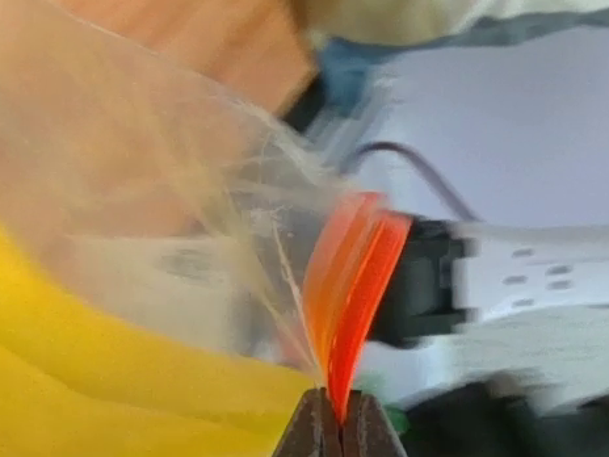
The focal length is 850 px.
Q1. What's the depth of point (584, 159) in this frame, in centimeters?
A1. 86.7 cm

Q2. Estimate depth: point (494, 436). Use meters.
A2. 0.270 m

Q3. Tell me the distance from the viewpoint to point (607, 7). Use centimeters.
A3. 63.0 cm

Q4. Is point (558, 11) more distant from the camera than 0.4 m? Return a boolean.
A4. true

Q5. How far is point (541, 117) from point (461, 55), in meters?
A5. 0.102 m

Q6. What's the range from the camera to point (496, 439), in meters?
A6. 0.270 m

